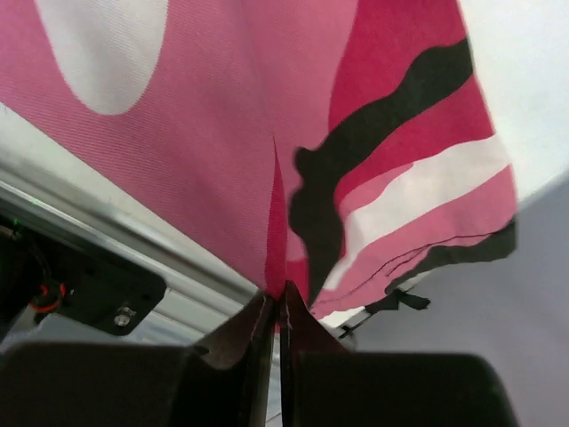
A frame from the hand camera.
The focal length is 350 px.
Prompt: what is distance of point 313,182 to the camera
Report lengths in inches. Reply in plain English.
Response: Relative to the camera, point 313,182 sits at a depth of 8.5 in.

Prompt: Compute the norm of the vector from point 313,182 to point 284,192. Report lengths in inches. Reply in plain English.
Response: The estimated distance from point 284,192 to point 313,182 is 0.7 in.

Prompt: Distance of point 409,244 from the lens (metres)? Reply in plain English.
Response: In this image, the depth of point 409,244 is roughly 0.247 m.

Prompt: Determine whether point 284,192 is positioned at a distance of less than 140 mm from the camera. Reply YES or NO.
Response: NO.

